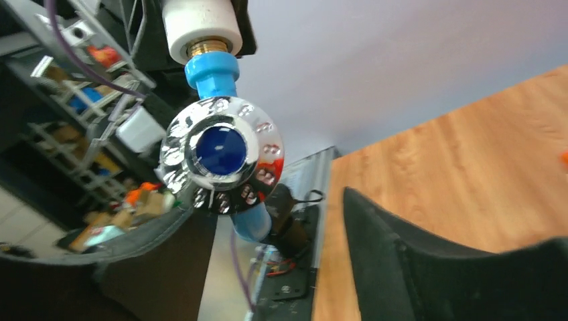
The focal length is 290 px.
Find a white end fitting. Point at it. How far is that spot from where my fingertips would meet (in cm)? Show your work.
Where the fingertips would meet: pixel (269, 193), depth ≈ 14.9 cm
White end fitting: pixel (197, 19), depth ≈ 13.1 cm
Forward = object depth - fingertip depth = 13.1 - 14.9 = -1.8 cm
Right of the fingertips ≈ -3.2 cm
Down from the fingertips ≈ -8.2 cm
Straight-line distance = √(forward² + right² + down²) = √((-1.8)² + (-3.2)² + (-8.2)²) = 9.0 cm
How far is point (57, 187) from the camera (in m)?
3.371
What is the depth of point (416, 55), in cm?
57.6
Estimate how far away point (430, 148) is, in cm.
52.7
